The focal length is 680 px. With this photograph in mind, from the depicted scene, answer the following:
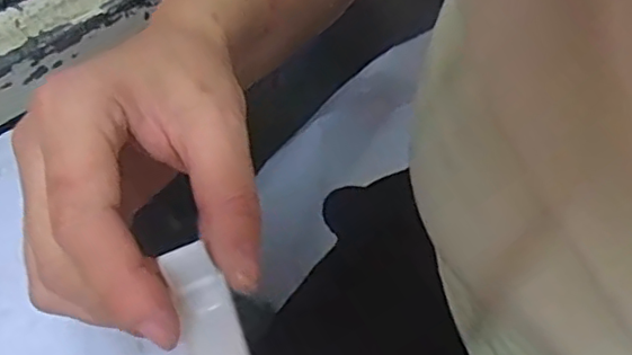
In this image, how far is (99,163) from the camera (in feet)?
0.62

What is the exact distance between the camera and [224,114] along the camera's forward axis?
223 mm

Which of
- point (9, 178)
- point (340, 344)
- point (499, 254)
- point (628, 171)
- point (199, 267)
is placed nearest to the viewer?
point (199, 267)

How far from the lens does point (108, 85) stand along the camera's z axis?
206mm

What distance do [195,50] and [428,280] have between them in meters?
0.34

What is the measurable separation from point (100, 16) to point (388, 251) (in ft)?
0.89

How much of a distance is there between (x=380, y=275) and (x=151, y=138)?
1.112ft

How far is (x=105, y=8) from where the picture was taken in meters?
0.44

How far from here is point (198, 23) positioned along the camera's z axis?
0.27 meters

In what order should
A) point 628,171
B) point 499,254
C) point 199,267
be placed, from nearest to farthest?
point 199,267 → point 628,171 → point 499,254

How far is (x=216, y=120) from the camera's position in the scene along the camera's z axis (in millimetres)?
222

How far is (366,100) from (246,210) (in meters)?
0.65

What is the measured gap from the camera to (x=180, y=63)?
0.762ft

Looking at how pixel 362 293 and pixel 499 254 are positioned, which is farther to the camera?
pixel 362 293

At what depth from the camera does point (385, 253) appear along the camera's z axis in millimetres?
529

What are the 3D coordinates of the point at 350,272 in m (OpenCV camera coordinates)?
(0.025, 0.072, 0.527)

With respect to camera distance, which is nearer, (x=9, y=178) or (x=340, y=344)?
(x=9, y=178)

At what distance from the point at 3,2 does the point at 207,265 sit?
32.3 centimetres

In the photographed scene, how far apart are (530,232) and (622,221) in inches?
1.24

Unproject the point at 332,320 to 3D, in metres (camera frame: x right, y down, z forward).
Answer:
(0.012, 0.109, 0.523)

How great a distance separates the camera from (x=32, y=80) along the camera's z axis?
1.365 feet

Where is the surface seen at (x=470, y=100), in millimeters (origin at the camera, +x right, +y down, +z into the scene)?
(57, -29, 265)

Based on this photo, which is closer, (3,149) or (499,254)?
(499,254)
